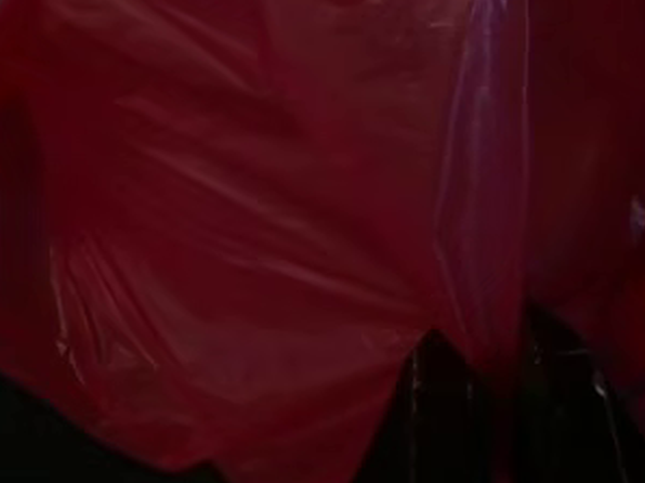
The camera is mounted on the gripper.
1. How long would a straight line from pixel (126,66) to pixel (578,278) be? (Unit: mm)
74
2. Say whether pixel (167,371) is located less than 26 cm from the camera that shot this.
yes
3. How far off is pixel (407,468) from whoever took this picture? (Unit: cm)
7.9
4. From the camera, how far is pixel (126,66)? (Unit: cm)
13.7
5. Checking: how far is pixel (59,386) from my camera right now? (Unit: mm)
159
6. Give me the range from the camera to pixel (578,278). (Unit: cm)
11.8
